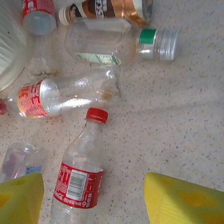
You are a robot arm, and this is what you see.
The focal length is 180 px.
Quick check: fingertips to the brown-labelled bottle seen at x=103, y=9, along the approach axis, how far?
247 millimeters ahead.
Teleop check: in the wrist view, should I jog up or down to line up with the brown-labelled bottle seen at x=103, y=9, and how far?
Nudge it 92 millimeters up.
Which side would I find the brown-labelled bottle seen at x=103, y=9 on relative to my fingers, left or right?
Looks like right.
